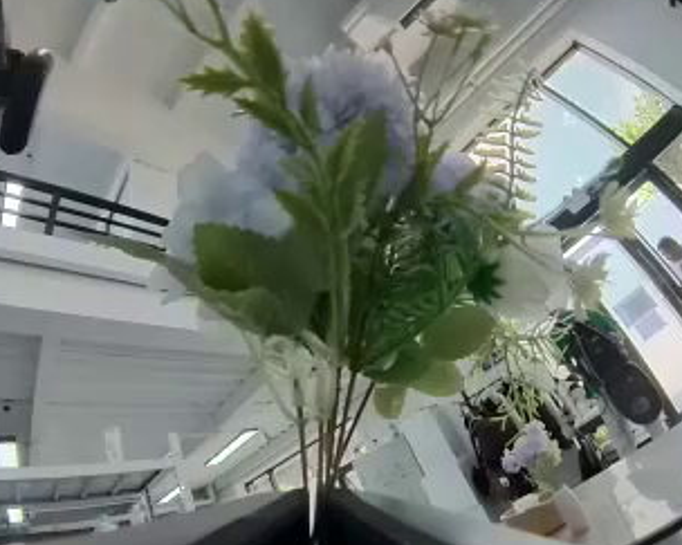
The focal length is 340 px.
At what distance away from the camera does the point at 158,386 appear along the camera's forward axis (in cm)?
280.2

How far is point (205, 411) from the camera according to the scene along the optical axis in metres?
3.520

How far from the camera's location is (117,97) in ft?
12.938

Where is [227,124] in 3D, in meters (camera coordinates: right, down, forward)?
(-1.665, -2.269, 4.863)

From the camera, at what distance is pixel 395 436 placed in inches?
148.14

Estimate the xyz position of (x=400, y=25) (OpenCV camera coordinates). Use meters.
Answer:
(0.677, -2.757, 3.444)

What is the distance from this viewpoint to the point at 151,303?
2002 mm

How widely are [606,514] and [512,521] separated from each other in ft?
0.912

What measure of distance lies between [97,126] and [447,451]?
6099 millimetres

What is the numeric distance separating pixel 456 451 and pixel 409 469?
628 millimetres

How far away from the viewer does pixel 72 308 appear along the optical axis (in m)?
1.580

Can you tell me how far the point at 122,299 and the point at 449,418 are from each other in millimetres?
3560

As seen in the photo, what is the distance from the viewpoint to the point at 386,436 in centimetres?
383.9

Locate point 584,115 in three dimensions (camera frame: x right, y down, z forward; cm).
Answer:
(322.0, -217.2, 393.1)

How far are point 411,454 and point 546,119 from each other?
4797 millimetres

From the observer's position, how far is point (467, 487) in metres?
3.013

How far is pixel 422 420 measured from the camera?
3.607m
